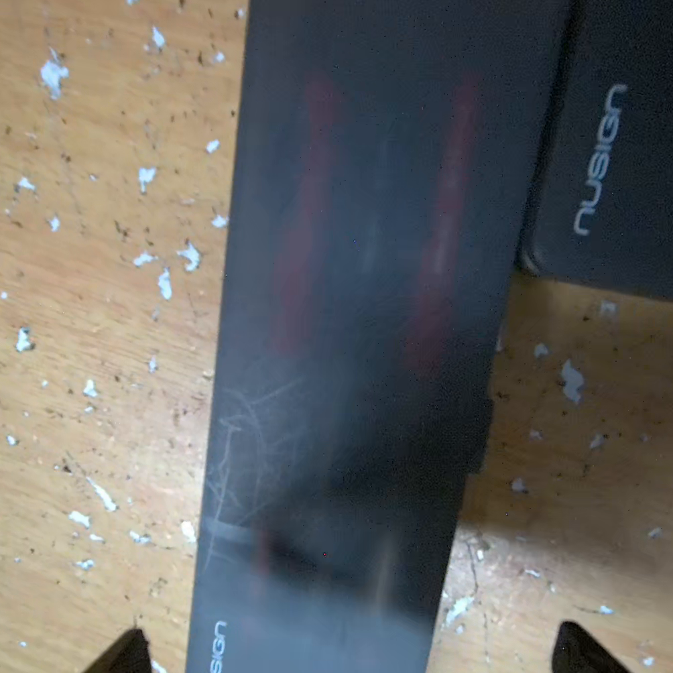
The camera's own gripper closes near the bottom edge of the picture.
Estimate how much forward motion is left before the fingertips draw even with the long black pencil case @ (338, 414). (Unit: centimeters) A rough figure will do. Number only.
4
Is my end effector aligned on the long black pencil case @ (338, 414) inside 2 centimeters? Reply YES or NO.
NO.
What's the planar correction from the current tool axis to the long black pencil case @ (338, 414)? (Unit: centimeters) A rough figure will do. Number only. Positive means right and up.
-1, 3
